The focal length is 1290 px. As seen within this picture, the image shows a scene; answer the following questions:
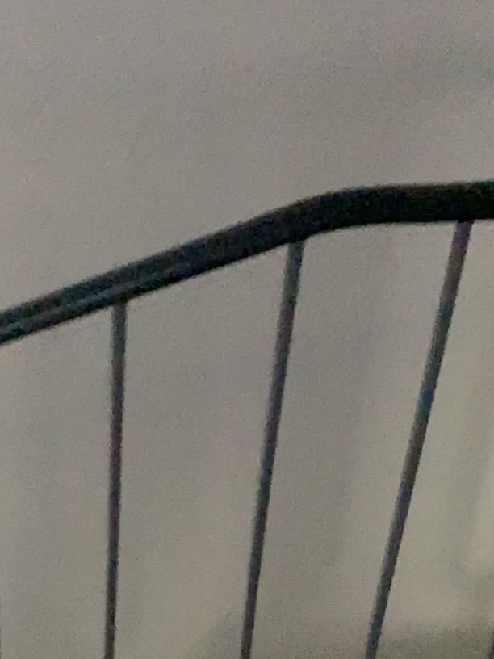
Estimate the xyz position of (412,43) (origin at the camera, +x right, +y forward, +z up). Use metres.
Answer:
(0.19, 1.53, 0.33)

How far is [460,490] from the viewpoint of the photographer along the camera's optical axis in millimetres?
1899

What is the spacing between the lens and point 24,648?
206cm

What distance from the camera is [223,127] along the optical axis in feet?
5.18

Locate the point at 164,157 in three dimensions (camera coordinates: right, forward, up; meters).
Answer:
(-0.10, 1.60, 0.21)

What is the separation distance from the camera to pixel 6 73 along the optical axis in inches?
60.1

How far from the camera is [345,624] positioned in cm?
203

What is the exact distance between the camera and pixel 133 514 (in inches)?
75.2

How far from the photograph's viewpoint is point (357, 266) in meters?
1.71

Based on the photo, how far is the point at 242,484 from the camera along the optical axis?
188cm

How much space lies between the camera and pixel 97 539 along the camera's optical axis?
1931 mm
